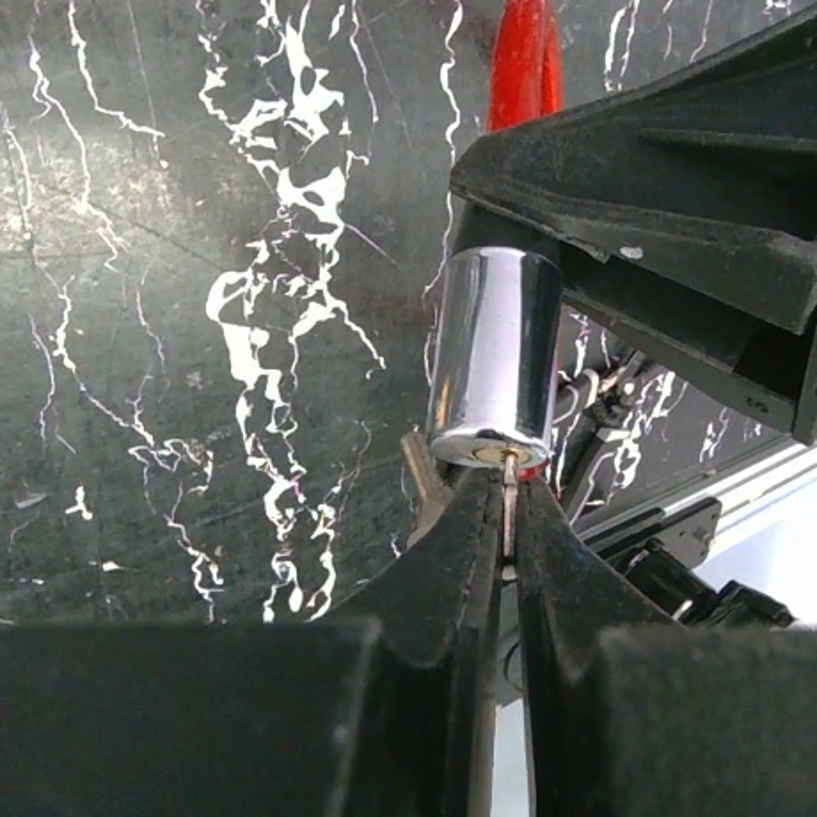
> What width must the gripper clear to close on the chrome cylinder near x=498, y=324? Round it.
Roughly 2 cm.
